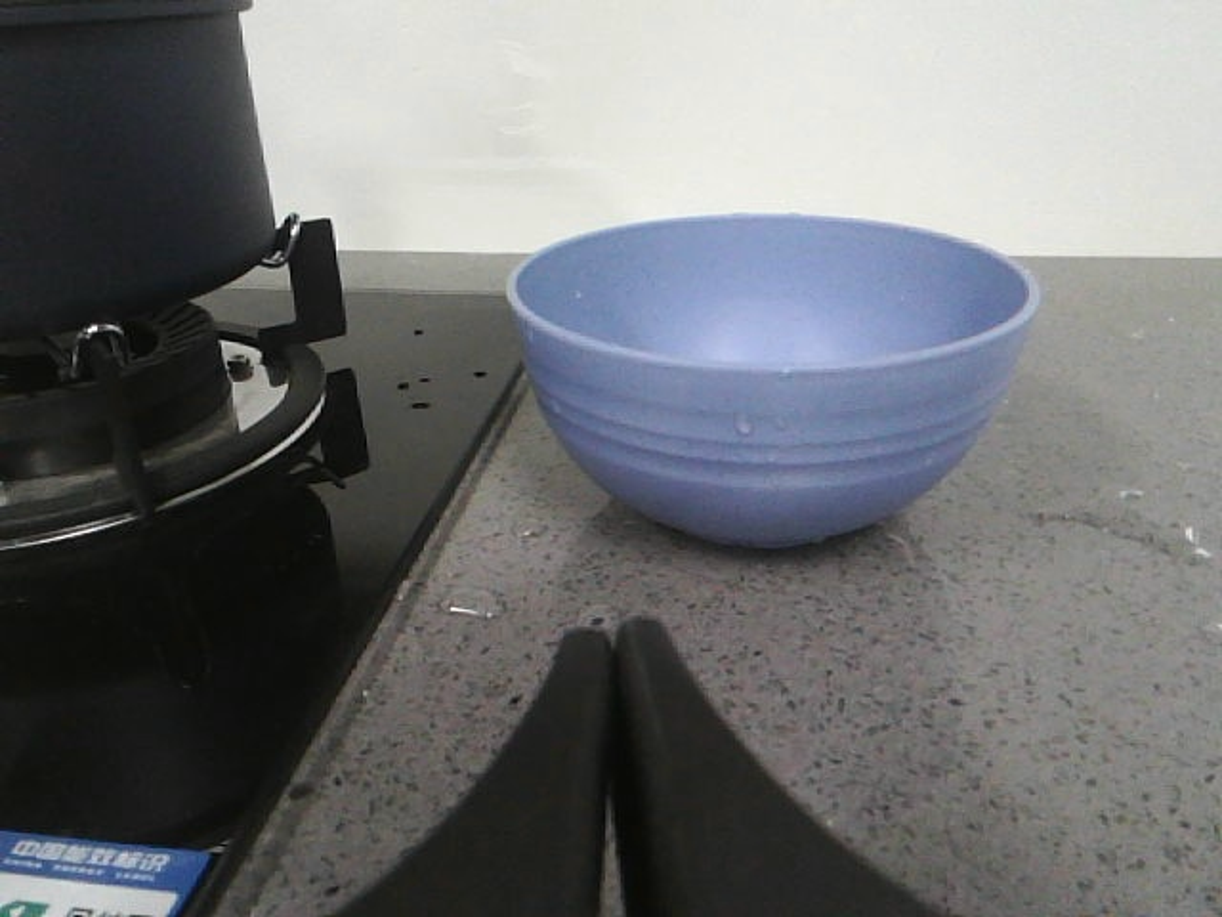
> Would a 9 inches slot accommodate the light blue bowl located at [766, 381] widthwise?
Yep
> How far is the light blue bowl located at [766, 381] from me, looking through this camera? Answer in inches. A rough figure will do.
8 inches
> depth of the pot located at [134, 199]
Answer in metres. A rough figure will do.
0.26 metres
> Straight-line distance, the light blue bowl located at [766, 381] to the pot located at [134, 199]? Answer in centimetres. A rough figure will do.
19 centimetres
